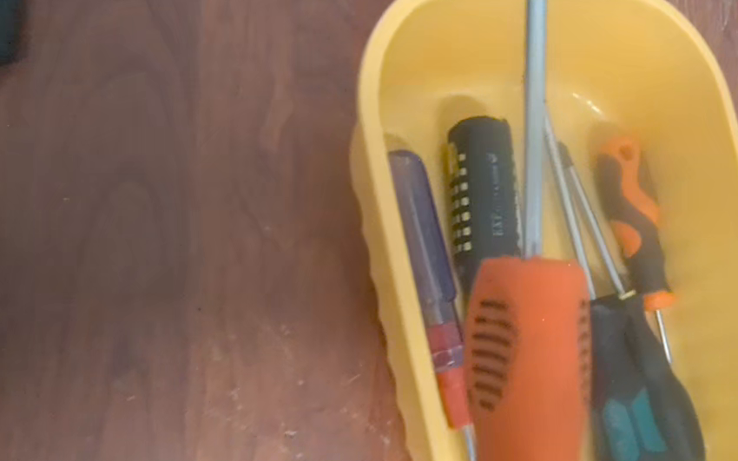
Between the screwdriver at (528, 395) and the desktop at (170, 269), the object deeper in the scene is the desktop.
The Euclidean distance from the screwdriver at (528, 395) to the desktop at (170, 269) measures 177 millimeters.
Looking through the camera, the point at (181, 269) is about 228 millimeters away.
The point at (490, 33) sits 229 millimeters from the camera.
